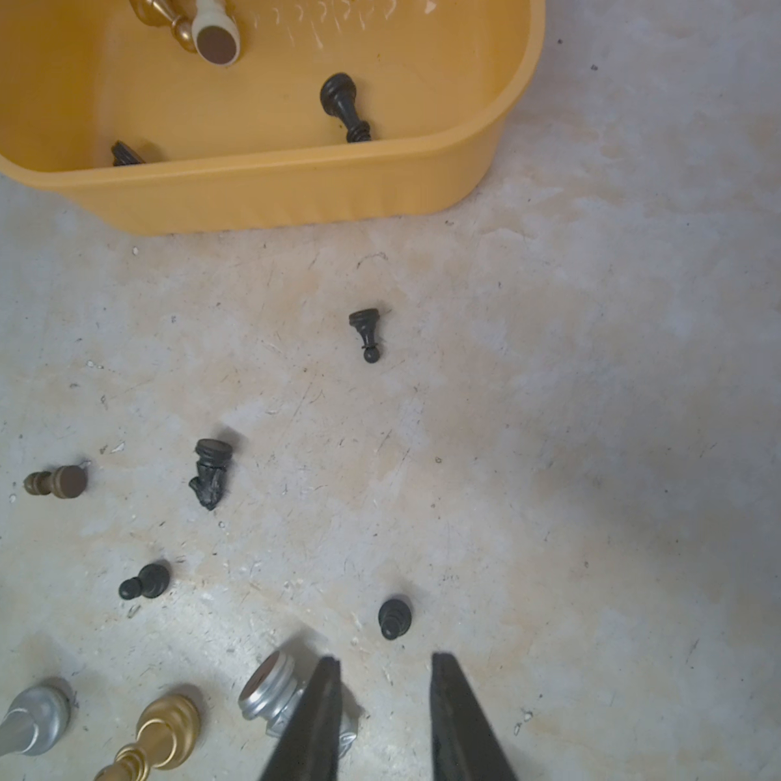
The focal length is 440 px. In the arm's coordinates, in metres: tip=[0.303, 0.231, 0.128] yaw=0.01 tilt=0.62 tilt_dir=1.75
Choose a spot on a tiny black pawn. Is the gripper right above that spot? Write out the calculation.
Tiny black pawn: pixel (362, 318)
Where the gripper would land: (418, 557)
Error right in the image: about -0.026 m
Error up in the image: about 0.107 m
Image right, in the arm's axes = (cos(yaw), sin(yaw)) = (cos(0.01), sin(0.01)) = (1.000, 0.010)
Image up, in the arm's axes = (-sin(yaw), cos(yaw)) = (-0.010, 1.000)
Move = error right * image right + error up * image up = -0.026 * (1.000, 0.010) + 0.107 * (-0.010, 1.000) = (-0.027, 0.107) m
Target = tip + move = (0.303, 0.231) + (-0.027, 0.107) = (0.276, 0.338) m
Distance to move = sqrt((-0.027)^2 + 0.107^2) = 0.110 m
Lined up (within 0.02 m)? 0.110 >= 0.02, so no
